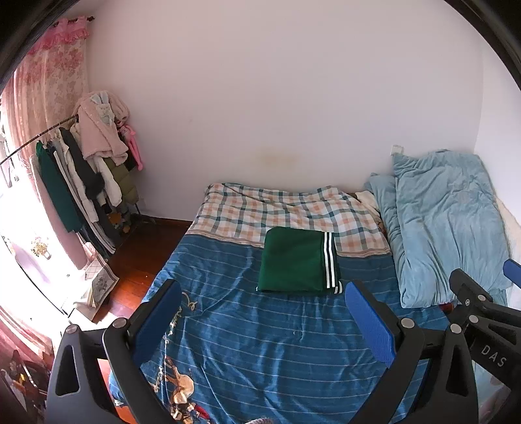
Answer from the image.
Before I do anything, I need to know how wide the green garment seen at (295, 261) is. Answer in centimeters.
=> Roughly 28.2 cm.
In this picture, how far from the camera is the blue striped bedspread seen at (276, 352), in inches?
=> Roughly 21.3 in.
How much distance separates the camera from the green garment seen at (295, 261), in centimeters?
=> Roughly 70.3 cm.
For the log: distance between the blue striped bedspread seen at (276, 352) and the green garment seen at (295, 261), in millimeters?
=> Roughly 330 mm.
